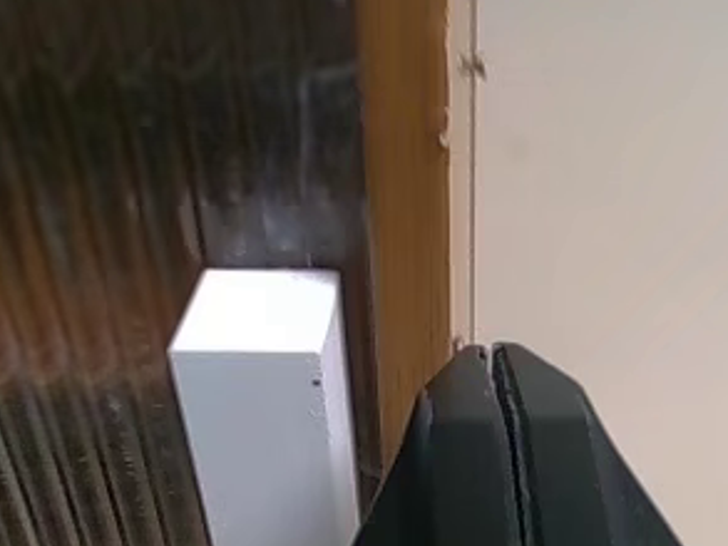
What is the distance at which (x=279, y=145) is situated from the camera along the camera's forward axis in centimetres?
10.5

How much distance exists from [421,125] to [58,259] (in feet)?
0.15

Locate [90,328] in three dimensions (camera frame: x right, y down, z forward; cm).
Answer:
(-3.4, 0.7, 12.3)

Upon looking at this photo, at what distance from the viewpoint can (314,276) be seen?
0.368 feet

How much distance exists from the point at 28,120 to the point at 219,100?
0.073 feet

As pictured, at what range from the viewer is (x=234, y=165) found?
0.351ft

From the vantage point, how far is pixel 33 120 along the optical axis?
109mm

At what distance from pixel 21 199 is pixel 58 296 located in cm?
1.3

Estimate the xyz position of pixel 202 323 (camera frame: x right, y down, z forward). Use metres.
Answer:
(-0.017, 0.006, 0.106)

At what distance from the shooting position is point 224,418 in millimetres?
108

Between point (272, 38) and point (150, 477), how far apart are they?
67 millimetres

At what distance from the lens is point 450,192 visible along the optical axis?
107 millimetres

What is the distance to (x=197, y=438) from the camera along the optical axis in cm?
11.1

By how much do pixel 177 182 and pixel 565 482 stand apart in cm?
5.6

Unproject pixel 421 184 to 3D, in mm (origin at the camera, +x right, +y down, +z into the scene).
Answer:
(6, -9, 105)

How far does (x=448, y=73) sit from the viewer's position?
100 millimetres

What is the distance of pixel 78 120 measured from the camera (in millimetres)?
108

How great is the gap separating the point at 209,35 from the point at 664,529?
63mm
